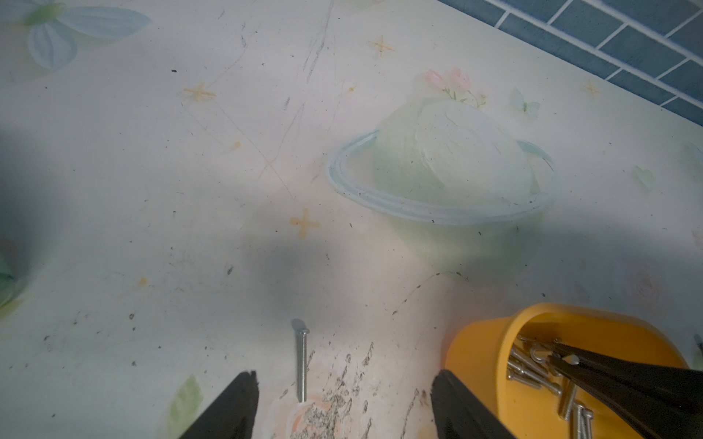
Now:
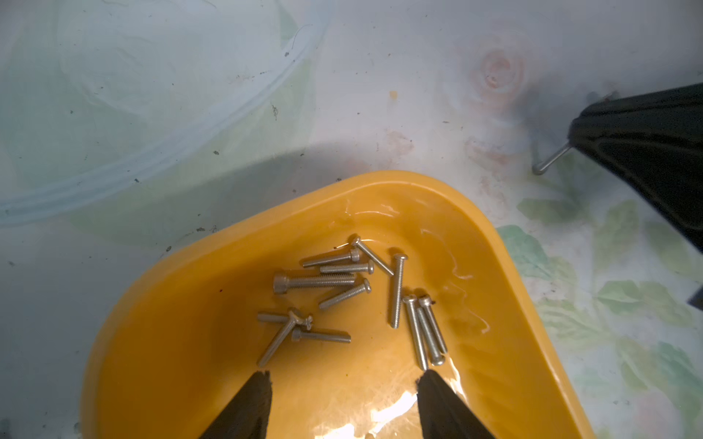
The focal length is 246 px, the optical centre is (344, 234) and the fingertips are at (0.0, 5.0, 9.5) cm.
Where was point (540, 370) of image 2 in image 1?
out of view
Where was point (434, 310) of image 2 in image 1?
[591, 423]
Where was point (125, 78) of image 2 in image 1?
[444, 161]
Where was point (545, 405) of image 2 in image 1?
out of view
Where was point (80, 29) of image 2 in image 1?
[430, 123]
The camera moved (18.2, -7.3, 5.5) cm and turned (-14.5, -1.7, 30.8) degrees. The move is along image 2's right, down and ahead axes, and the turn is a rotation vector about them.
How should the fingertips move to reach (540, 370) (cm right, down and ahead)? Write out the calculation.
In image 1: out of view, so can't triangulate
Estimated depth ≈ 9.7 cm
Right of the camera ≈ 7.8 cm
Down from the camera ≈ 5.0 cm
Offset = (right, down, depth) - fingertips = (7.8, 5.0, 9.7) - (0.0, 5.0, 9.5) = (7.8, 0.0, 0.2) cm
If I closed now, would that point be between the fingertips? no
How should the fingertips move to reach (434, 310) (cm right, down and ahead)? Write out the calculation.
In image 1: (591, 423)
Lens distortion: small
Without the rotation = (591, 423) rotated by (14.5, 1.7, -30.8) degrees = (629, 207)
Parallax in x = 629 - 434 = 195 px
Pixels from centre = 629 - 344 = 285 px
Depth = (focal length * move right - pixels from centre * move ahead) / parallax = (246 * 18.2 - 285 * 5.5) / 195 = (4477.2 - 1567.5) / 195 = 2909.7 / 195 = 14.9 cm
Right of the camera ≈ 5.5 cm
Down from the camera ≈ 4.3 cm
Offset = (right, down, depth) - fingertips = (5.5, 4.3, 14.9) - (0.0, 5.0, 9.5) = (5.5, -0.7, 5.4) cm
If I closed now, would that point be between the fingertips? no
